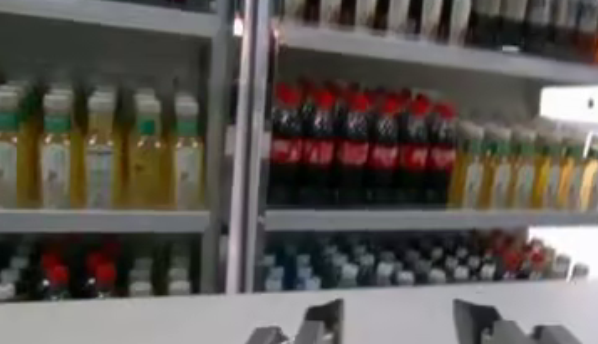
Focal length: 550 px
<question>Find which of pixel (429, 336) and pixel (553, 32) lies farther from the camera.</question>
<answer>Pixel (553, 32)</answer>
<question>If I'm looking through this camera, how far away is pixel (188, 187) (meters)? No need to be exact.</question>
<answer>1.08 m</answer>
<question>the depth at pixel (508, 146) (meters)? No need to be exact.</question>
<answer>1.25 m</answer>
